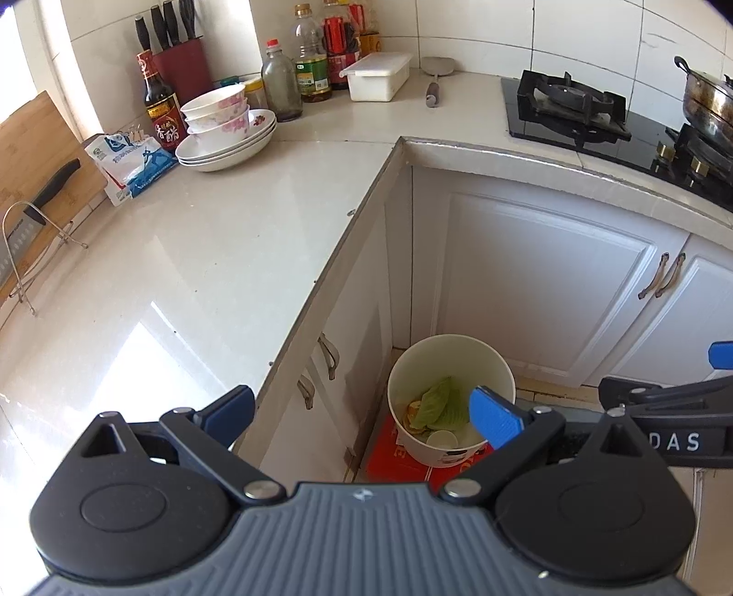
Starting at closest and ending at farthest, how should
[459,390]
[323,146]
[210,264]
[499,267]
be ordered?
[210,264]
[323,146]
[499,267]
[459,390]

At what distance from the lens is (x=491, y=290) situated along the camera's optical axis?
2.515 feet

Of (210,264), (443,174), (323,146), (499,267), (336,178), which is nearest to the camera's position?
(210,264)

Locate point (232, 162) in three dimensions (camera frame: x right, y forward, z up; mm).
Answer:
(-203, 472, 227)

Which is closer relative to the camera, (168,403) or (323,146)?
(168,403)

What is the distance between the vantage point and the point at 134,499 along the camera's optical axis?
0.157ft

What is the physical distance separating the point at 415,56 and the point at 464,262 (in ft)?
2.111

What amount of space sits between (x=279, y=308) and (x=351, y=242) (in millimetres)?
119

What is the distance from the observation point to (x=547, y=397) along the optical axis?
103.5cm

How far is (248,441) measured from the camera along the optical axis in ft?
0.778

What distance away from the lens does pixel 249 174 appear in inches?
18.35

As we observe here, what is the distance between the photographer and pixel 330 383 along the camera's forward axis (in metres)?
0.568

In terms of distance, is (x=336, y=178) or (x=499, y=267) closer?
(x=336, y=178)

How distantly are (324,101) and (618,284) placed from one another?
76.4cm

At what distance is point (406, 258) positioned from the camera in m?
0.790

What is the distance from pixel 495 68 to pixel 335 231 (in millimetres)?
828

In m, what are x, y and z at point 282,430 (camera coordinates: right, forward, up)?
(-0.109, 0.435, -0.165)

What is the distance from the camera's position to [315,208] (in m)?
0.387

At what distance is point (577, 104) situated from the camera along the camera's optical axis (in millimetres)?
505

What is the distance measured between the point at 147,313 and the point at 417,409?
0.666 m

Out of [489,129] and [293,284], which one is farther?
[489,129]

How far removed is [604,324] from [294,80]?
0.892m

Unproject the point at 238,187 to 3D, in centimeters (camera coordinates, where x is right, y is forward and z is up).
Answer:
(-17.8, 44.5, 17.3)
